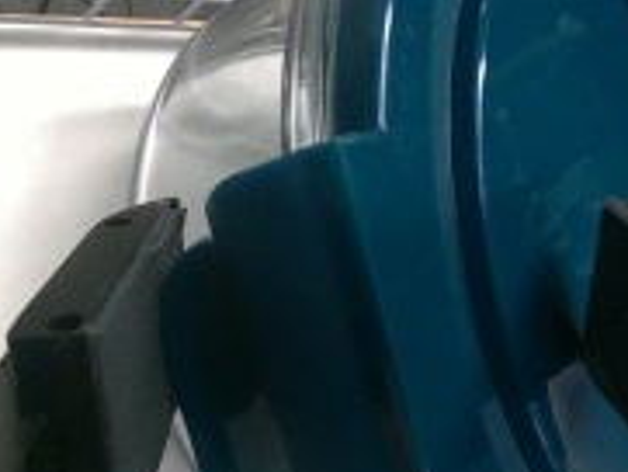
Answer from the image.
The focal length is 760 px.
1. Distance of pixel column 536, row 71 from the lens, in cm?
Estimated at 11.0 cm.
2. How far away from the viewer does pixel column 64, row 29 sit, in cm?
Around 16.7 cm.
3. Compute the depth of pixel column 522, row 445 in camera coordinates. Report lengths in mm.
Close to 90 mm.
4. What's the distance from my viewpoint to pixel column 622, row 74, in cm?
The camera is 15.3 cm from pixel column 622, row 74.
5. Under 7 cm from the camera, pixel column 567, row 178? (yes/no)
no
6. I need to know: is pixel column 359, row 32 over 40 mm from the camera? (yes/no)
yes
